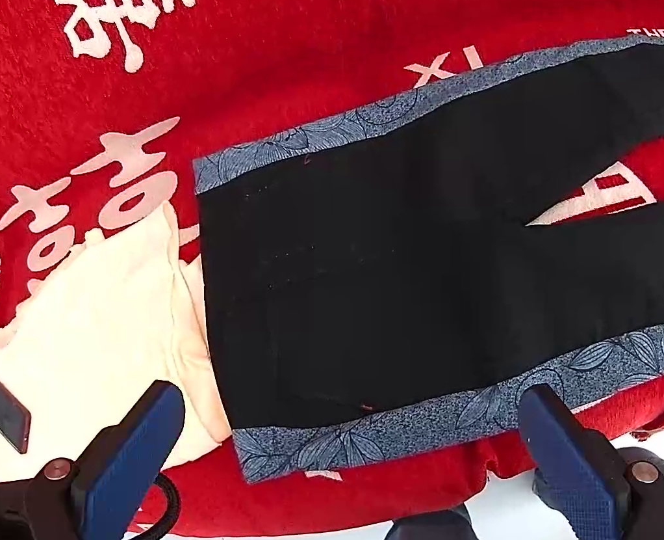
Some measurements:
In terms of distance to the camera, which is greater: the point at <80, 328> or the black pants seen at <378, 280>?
The point at <80, 328>.
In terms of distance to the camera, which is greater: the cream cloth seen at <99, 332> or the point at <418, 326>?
The cream cloth seen at <99, 332>.
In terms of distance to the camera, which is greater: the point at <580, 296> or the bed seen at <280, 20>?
The bed seen at <280, 20>.
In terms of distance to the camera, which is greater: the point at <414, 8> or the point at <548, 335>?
The point at <414, 8>.
